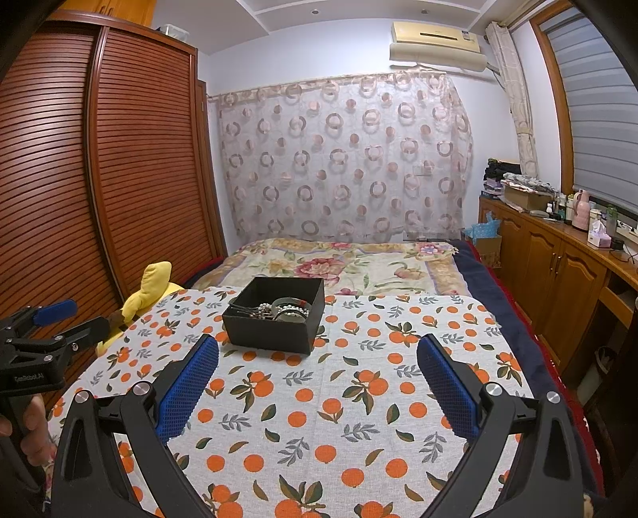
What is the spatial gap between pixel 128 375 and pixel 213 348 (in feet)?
1.090

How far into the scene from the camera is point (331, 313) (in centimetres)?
41.5

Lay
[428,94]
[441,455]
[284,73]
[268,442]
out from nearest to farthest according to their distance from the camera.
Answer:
1. [441,455]
2. [268,442]
3. [428,94]
4. [284,73]

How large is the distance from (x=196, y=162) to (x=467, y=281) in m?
1.540

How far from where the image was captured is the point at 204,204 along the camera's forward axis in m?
1.304

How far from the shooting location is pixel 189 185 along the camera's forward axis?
1.161 meters

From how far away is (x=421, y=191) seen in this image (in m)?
1.934

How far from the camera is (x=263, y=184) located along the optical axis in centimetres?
216.7

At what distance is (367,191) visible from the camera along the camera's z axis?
6.705ft

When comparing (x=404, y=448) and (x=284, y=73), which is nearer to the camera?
(x=404, y=448)

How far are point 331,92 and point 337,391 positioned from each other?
222.4 cm

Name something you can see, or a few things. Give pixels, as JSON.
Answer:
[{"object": "box", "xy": [274, 314]}]

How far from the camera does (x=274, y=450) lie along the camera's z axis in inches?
7.72

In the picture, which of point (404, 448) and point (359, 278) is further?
point (359, 278)

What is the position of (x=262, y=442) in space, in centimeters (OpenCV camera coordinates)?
(-5.7, 18.0, 20.4)

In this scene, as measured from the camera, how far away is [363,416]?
0.748 ft

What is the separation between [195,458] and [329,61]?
8.239 ft

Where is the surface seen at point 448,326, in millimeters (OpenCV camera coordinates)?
(208, 91, 345)
